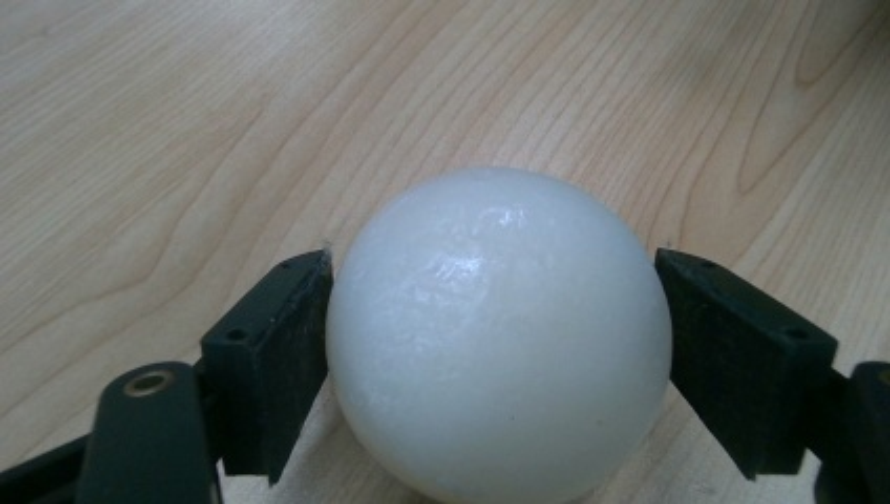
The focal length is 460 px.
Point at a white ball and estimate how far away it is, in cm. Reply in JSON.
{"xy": [498, 318], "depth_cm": 6.9}
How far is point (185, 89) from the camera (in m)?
0.141
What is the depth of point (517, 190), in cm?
7.9
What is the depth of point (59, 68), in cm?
14.4
